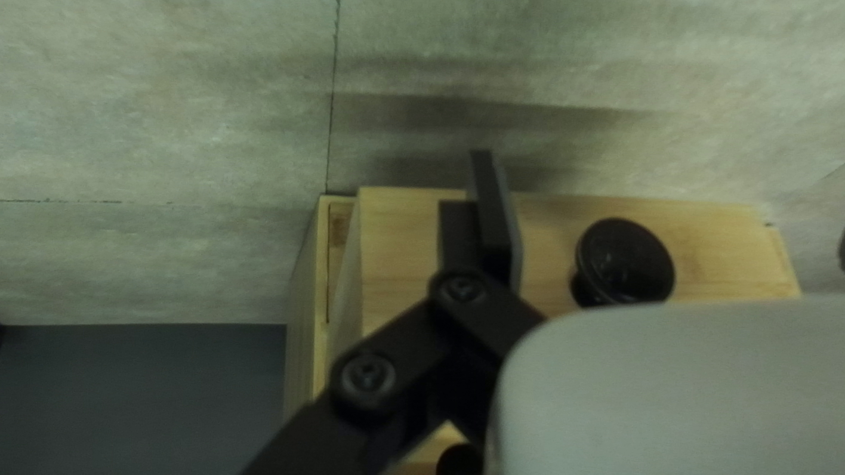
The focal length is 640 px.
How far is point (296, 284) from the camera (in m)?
0.487
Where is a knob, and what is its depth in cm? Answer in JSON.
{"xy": [627, 261], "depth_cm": 19.2}
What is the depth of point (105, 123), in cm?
30.9
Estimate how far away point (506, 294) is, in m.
0.105
